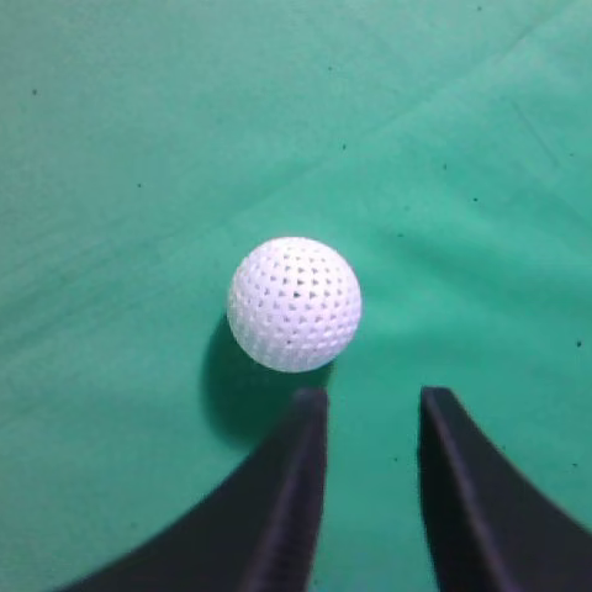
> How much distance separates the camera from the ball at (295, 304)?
0.166 m
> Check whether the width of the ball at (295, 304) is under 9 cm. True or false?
True
